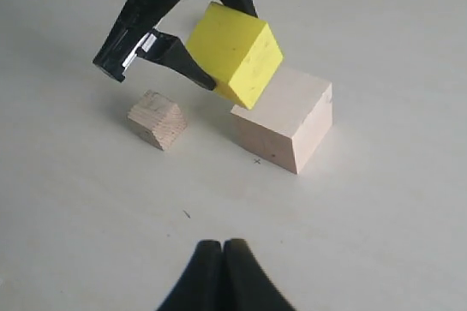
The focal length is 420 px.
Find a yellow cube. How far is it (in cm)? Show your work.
Pixel: (234, 46)
Edge pixels: (195, 28), (271, 76)
Size in the image = √((271 - 195)² + (76 - 28)²) = 90 px
Real size ≈ 8.3 cm
Depth = focal length × real size / size in the image = 420 × 8.3 / 90 = 38.7 cm
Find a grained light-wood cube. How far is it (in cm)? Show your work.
Pixel: (156, 119)
Edge pixels: (137, 103), (177, 137)
Size in the image = √((177 - 137)² + (137 - 103)²) = 52 px
Real size ≈ 6.7 cm
Depth = focal length × real size / size in the image = 420 × 6.7 / 52 = 54.1 cm
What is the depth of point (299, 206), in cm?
47.3
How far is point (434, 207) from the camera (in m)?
0.439
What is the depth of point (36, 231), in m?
0.537
